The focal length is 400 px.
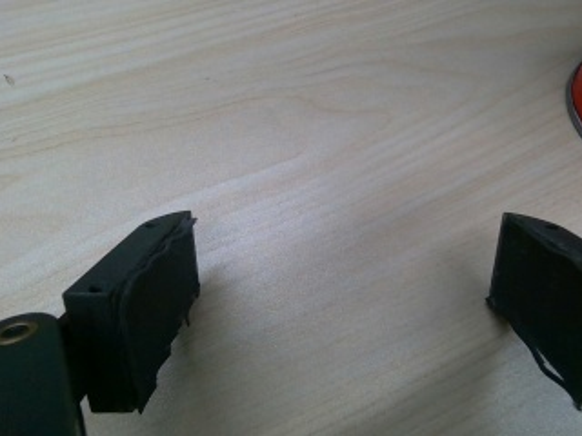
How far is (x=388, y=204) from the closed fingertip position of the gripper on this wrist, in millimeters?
18

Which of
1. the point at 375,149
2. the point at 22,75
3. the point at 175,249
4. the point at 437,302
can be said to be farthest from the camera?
the point at 22,75

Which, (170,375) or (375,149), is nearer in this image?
(170,375)

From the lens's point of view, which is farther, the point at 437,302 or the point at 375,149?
the point at 375,149

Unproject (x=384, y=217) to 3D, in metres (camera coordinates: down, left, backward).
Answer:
(0.000, -0.027, -0.114)

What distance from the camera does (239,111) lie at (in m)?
0.136

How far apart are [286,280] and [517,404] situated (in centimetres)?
6.3

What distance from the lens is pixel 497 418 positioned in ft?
0.288

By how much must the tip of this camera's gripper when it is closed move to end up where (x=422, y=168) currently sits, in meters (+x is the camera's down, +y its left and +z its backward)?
(-0.023, -0.025, -0.009)

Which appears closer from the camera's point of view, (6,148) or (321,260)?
(321,260)

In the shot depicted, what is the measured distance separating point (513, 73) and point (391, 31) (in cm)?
4.8

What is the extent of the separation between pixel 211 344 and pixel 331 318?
31mm

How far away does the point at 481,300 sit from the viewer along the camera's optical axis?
0.101 m

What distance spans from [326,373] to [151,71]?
121mm

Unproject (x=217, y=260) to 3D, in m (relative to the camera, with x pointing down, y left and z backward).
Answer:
(0.012, 0.020, -0.110)

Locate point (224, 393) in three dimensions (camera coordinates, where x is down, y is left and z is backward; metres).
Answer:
(0.041, 0.016, -0.094)

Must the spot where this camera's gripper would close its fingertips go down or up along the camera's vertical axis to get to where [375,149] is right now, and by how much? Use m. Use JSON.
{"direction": "up", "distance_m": 0.029}

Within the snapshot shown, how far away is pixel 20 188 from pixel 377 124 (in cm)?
11.4

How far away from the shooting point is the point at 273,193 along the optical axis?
0.392 ft

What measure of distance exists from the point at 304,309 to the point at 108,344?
0.052 meters

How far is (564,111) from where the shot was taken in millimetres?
129

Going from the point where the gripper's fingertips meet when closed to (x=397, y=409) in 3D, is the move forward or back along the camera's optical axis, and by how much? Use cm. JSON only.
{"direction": "back", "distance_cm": 2.3}

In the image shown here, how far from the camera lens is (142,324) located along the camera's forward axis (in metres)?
0.067

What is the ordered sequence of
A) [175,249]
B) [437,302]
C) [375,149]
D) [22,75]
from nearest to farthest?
1. [175,249]
2. [437,302]
3. [375,149]
4. [22,75]

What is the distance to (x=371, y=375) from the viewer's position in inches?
3.70

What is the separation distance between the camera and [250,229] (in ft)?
0.374

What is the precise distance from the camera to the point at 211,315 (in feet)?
0.338
